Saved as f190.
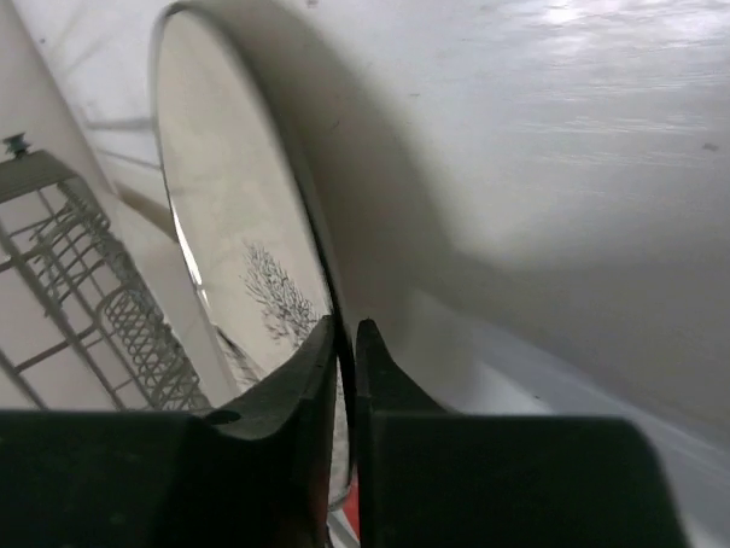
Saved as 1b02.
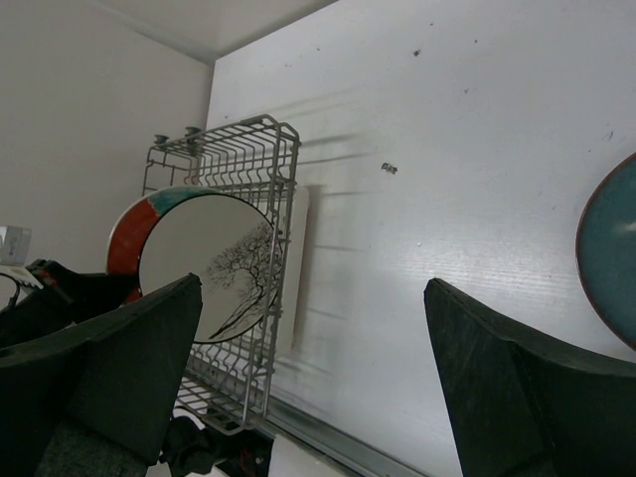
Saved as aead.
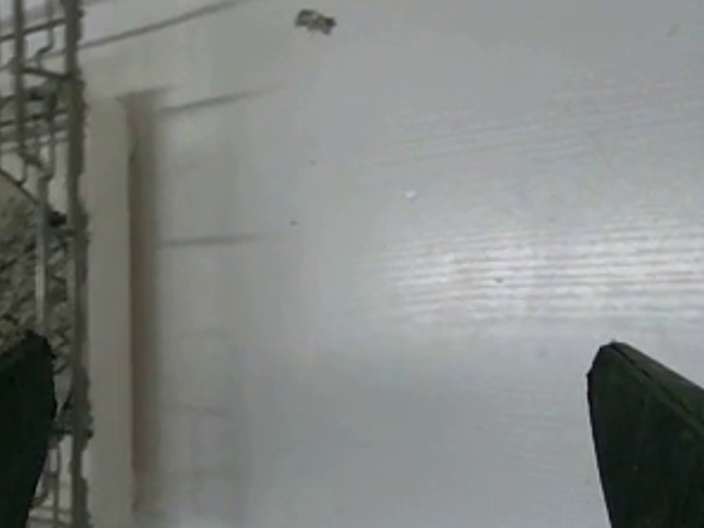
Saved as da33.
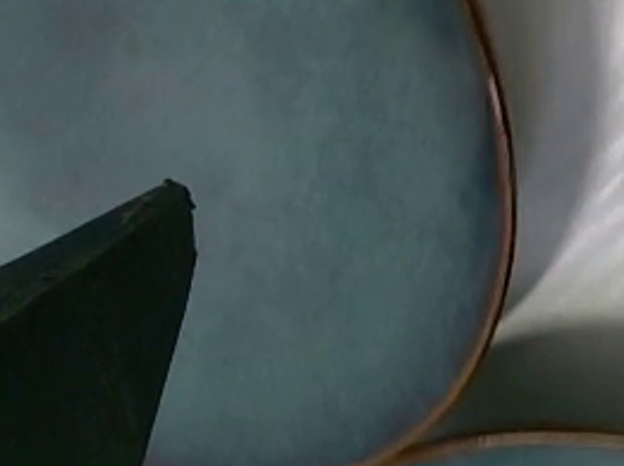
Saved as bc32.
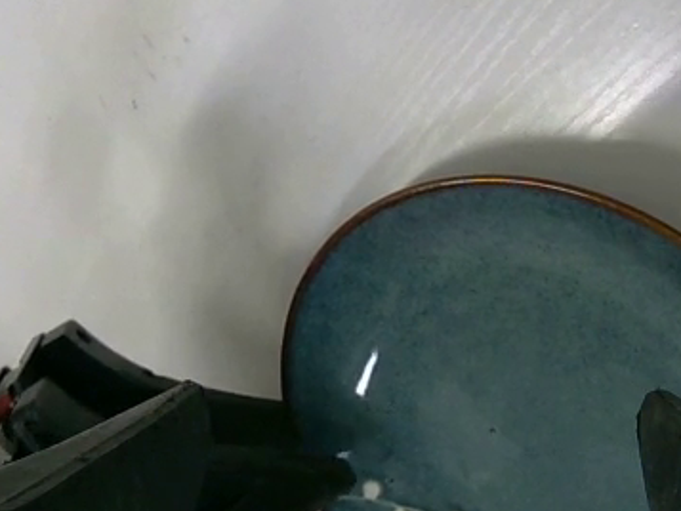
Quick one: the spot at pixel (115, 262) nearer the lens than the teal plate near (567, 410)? No.
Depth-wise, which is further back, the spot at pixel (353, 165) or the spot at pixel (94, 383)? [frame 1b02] The farther one is the spot at pixel (353, 165).
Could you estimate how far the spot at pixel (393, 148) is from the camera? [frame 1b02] 22.1 inches from the camera.
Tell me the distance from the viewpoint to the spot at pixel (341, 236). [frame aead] About 20.6 inches.
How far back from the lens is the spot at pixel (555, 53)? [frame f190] Around 3.1 inches.
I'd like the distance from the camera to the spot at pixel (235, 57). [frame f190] Its depth is about 6.3 inches.
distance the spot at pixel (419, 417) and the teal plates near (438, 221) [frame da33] It's about 2.0 inches.
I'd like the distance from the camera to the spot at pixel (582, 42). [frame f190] That's 3.0 inches.
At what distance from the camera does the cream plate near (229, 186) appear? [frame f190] It's about 8.4 inches away.
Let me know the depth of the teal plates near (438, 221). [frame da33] 7.1 inches or so.
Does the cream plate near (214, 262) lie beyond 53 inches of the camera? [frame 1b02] No.
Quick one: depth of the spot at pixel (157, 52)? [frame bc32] Roughly 13.0 inches from the viewpoint.
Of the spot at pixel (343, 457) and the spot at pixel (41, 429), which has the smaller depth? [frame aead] The spot at pixel (41, 429) sits closer.
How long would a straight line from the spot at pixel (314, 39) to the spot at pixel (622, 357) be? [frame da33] I'd say 3.9 inches.
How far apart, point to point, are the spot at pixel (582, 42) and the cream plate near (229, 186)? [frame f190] Best guess: 6.6 inches.
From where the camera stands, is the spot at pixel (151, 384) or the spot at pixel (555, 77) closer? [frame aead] The nearer one is the spot at pixel (555, 77).
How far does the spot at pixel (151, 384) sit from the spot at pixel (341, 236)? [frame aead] Somewhere around 7.0 inches.
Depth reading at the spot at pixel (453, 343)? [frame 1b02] The depth is 4.5 inches.
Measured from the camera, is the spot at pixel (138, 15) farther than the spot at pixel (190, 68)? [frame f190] Yes.
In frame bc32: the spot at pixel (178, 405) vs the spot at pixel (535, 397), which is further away The spot at pixel (535, 397), I'd say.
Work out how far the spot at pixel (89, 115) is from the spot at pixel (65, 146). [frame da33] Approximately 0.6 inches.
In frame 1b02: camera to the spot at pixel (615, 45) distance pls I'd estimate 15.4 inches.
